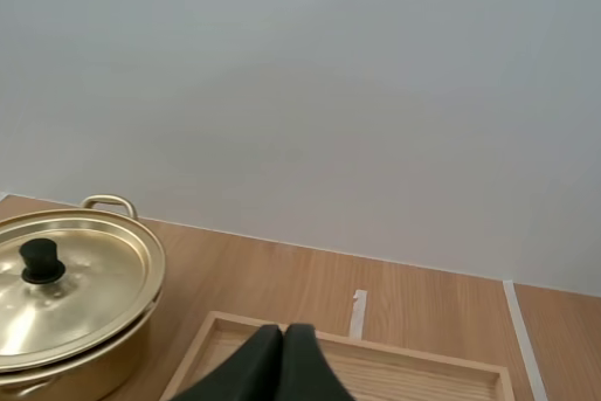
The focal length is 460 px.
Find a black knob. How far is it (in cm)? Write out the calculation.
Pixel: (45, 269)
Opposite edges: (39, 239), (45, 283)
Span in pixels = sqrt((45 - 39)**2 + (283 - 239)**2) = 44 px
Real span ~ 3.2 cm
Depth = focal length * real span / span in pixels = 460 * 3.2 / 44 = 33.5 cm
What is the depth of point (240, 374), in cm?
8.4
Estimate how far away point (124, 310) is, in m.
0.32
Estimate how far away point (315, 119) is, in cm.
45.2
